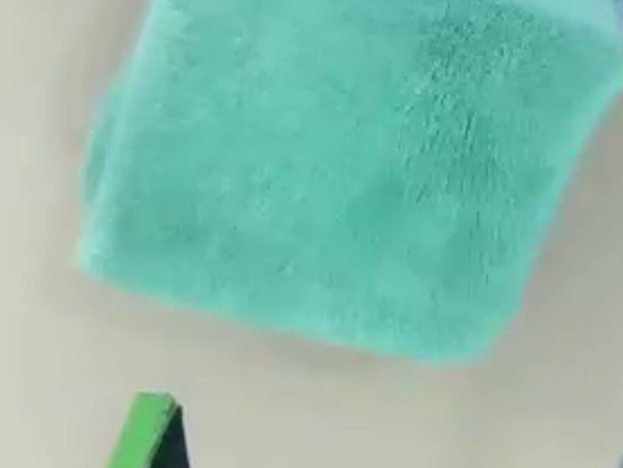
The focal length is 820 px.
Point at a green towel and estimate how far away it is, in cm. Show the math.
Pixel: (365, 86)
Endpoints: (136, 47), (573, 162)
Size in pixels = √((573 - 136)² + (162 - 47)²) = 452 px
Physical size ≈ 15.9 cm
Distance = focal length · physical size / size in pixels = 820 · 15.9 / 452 = 28.8 cm
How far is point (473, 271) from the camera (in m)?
0.290
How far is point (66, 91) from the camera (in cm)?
33.1
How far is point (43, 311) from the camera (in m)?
0.361
